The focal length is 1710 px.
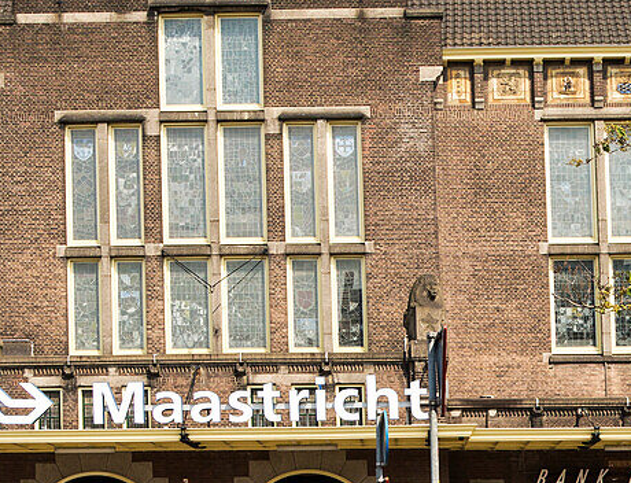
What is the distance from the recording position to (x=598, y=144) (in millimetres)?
30614

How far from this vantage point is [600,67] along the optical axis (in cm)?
3779

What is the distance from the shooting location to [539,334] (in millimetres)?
37481

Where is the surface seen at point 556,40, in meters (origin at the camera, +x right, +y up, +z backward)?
(5.33, 4.47, -38.37)

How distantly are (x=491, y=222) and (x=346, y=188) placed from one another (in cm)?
331

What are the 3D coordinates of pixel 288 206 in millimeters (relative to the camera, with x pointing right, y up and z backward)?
(-576, 751, -36633)

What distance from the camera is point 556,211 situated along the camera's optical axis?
3787 cm

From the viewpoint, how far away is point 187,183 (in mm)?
36692

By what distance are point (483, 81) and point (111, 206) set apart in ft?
28.1

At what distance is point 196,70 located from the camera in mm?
36910

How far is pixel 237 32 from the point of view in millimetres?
36999

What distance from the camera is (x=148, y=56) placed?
120 feet

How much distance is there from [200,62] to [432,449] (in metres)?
23.1

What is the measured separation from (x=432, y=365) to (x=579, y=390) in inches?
891

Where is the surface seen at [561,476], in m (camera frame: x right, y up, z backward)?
(5.18, -4.97, -36.72)

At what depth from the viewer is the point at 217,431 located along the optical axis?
3419 cm

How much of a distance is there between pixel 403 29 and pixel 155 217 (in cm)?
672

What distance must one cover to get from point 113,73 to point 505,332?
33.4 feet
